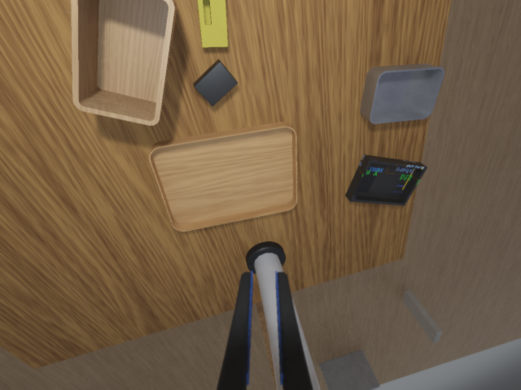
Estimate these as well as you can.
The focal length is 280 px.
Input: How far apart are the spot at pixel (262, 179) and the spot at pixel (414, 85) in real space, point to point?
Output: 310 millimetres
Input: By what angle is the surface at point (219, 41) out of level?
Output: 0 degrees
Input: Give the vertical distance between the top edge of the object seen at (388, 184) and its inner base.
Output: 17 millimetres
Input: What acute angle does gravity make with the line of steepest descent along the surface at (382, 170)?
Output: 90 degrees
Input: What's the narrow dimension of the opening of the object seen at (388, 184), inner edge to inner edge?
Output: 84 millimetres
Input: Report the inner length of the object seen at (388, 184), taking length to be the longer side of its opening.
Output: 128 millimetres
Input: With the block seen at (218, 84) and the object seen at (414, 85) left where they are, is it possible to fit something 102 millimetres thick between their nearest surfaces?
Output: Yes
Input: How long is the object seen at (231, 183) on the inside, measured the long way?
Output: 237 millimetres
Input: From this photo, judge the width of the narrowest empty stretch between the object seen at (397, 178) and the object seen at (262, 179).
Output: 116 millimetres
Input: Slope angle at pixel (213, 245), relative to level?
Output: 0 degrees
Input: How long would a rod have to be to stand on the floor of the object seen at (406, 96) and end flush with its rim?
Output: 31 millimetres
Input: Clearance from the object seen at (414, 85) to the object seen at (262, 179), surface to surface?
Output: 124 millimetres
